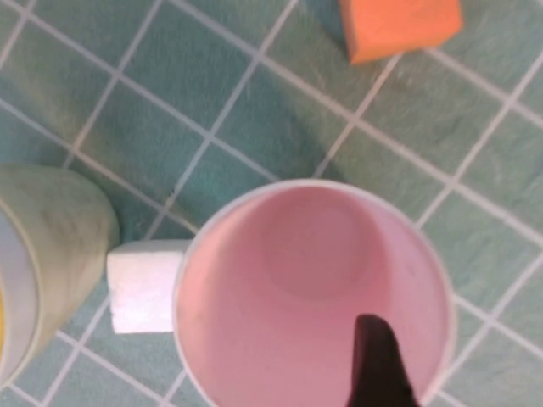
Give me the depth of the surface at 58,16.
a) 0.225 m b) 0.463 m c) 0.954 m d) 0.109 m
a)
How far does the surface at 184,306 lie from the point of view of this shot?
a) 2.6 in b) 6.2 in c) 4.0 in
b)
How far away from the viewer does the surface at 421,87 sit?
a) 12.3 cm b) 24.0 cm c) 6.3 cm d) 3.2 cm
b)
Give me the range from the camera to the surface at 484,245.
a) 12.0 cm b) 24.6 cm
b)
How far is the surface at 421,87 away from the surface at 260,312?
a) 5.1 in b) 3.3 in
a)
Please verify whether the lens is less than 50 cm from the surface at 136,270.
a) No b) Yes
b)
